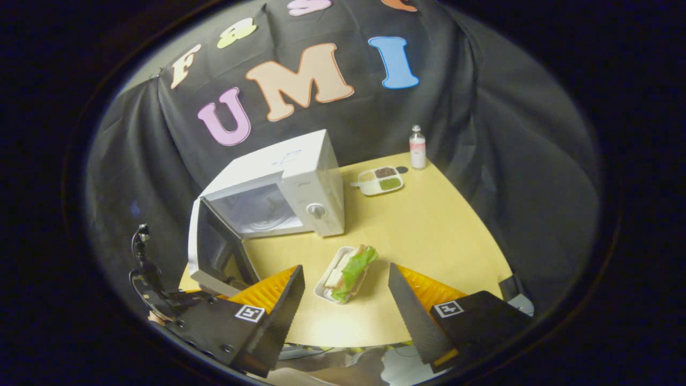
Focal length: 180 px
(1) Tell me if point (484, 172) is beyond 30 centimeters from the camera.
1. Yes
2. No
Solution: 1
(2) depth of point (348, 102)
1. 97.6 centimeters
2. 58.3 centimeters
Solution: 2
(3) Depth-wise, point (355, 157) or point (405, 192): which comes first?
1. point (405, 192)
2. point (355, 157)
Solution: 1
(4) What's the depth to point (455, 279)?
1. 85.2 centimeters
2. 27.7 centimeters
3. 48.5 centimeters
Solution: 2
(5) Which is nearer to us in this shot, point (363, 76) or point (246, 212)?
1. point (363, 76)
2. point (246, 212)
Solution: 1
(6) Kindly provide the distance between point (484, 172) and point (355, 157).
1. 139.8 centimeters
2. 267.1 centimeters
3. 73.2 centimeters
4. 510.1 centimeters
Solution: 3
